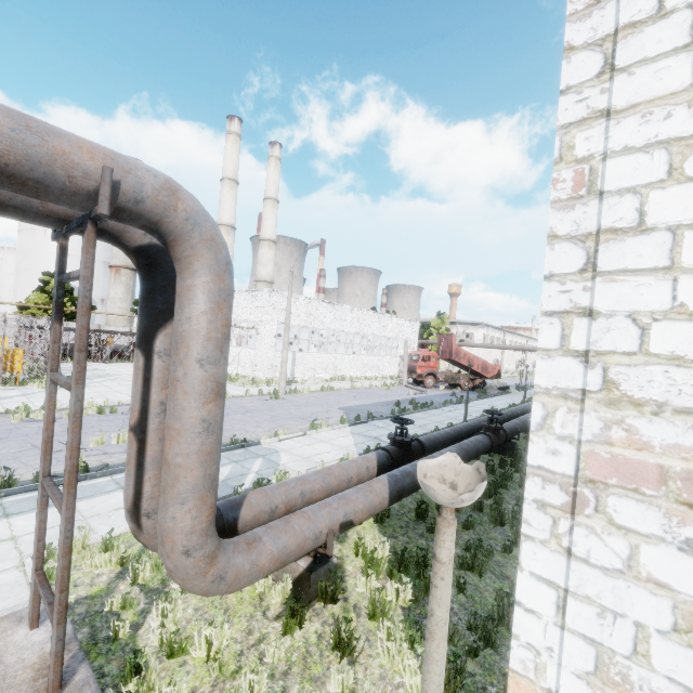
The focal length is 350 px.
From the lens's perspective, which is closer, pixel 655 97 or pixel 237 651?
pixel 655 97

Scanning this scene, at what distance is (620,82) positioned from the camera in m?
2.18

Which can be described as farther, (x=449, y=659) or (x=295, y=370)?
(x=295, y=370)

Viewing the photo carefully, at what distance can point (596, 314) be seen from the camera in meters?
2.21

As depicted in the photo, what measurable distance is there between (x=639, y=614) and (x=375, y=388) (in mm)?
30127

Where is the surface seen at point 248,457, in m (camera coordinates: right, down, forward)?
(-3.13, 3.55, 11.08)

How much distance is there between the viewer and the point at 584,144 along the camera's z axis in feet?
7.52

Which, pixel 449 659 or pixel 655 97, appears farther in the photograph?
pixel 449 659

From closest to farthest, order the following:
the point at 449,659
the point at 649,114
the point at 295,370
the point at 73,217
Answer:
the point at 649,114
the point at 73,217
the point at 449,659
the point at 295,370

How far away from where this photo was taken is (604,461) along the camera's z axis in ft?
7.03

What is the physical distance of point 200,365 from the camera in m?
3.56

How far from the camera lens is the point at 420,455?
9.67 meters

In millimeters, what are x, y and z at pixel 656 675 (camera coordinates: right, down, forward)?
(1745, 1849, 1949)

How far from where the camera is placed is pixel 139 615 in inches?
184

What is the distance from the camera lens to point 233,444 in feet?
39.4

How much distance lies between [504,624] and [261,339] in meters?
26.5

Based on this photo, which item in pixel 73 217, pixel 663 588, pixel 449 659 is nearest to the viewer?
pixel 663 588

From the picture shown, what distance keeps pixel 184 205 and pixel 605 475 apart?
3976mm

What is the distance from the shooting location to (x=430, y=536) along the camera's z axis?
23.9ft

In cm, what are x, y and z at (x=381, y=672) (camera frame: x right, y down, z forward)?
(42, 390, 414)

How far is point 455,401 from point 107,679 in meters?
26.8

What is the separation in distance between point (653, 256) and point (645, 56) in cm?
123

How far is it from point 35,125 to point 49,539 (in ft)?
22.5
